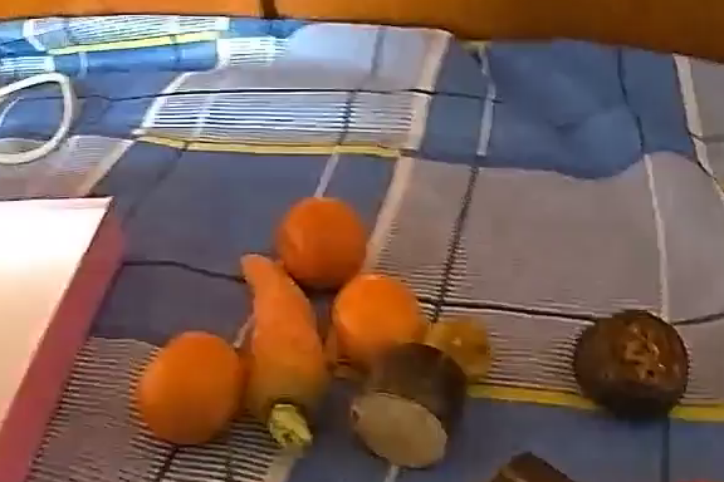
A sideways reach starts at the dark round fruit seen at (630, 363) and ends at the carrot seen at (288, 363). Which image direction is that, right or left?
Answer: Left
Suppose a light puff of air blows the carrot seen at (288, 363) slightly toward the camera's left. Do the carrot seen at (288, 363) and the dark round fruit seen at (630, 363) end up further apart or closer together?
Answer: Further apart
